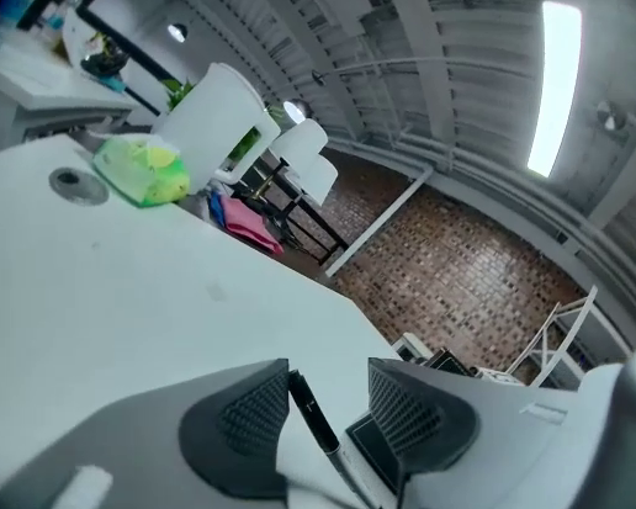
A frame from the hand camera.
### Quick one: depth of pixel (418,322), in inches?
66.6 inches

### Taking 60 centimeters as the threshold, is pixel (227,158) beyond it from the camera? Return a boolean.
false

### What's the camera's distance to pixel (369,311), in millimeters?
2046 millimeters

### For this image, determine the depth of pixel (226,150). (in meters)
0.331 meters

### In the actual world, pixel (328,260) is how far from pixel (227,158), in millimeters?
2227 millimeters

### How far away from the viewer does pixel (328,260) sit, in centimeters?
261.9 centimeters

